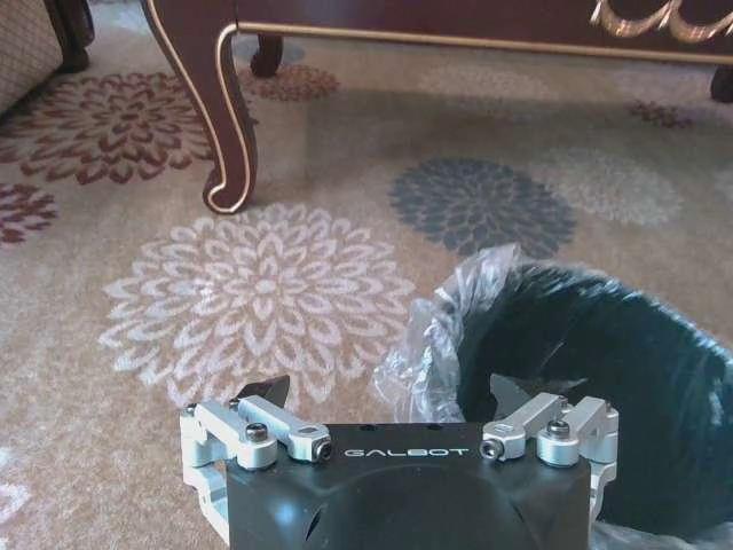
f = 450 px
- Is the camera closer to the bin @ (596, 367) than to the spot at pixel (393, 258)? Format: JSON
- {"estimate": true}
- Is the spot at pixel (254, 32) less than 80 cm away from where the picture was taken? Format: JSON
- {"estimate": true}
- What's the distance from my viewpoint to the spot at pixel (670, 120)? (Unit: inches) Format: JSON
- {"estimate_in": 52.3}
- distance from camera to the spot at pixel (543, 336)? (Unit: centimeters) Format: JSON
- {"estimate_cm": 39.7}
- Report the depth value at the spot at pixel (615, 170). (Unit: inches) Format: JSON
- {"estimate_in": 42.1}
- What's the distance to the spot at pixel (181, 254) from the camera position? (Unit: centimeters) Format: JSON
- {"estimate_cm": 71.8}
